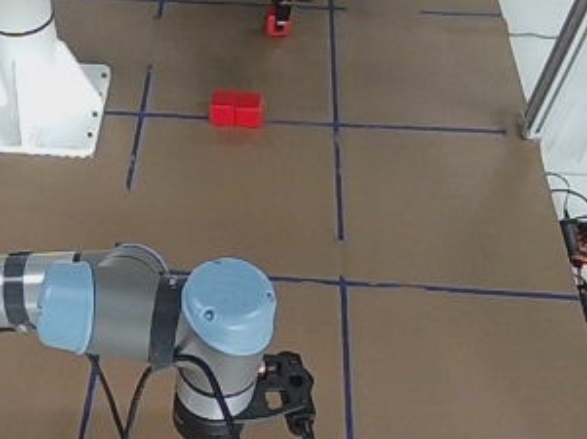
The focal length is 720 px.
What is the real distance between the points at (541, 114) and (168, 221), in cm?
74.4
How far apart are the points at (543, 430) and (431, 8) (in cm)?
107.4
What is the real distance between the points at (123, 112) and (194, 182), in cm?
24.8
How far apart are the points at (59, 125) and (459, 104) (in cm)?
82.6
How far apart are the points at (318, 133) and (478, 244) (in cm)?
38.7
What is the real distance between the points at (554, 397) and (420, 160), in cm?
52.5
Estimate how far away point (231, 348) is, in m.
0.57
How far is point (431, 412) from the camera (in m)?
1.10
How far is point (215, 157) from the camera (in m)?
1.41
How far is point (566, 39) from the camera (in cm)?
127.5
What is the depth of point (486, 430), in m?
1.08
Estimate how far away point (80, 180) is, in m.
1.38
